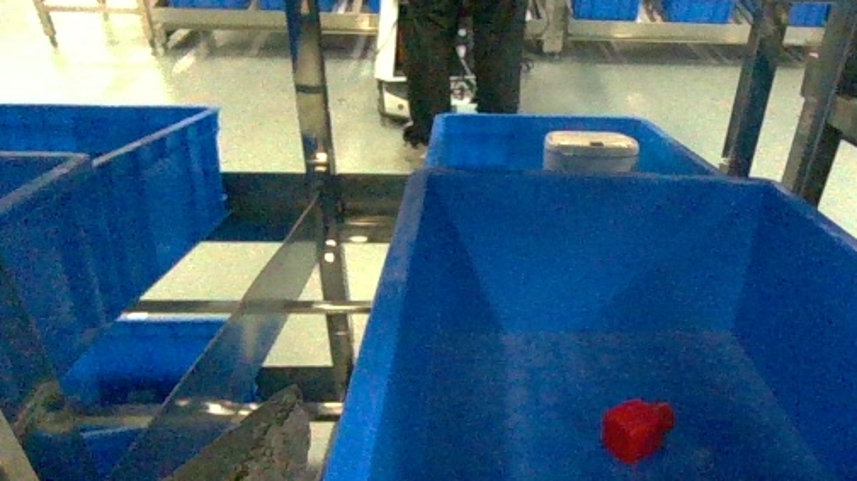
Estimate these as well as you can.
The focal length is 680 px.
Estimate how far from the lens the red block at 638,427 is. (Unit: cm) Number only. 52.4
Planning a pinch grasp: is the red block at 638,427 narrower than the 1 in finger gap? no
